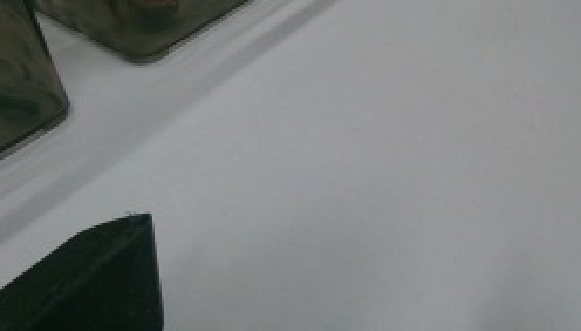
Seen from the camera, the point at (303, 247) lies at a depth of 6.1 inches.
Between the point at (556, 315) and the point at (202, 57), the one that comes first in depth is the point at (556, 315).
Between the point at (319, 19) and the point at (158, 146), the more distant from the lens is the point at (319, 19).
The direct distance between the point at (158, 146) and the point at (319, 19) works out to 4.1 inches.
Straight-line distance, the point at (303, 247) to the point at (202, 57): 4.2 inches.
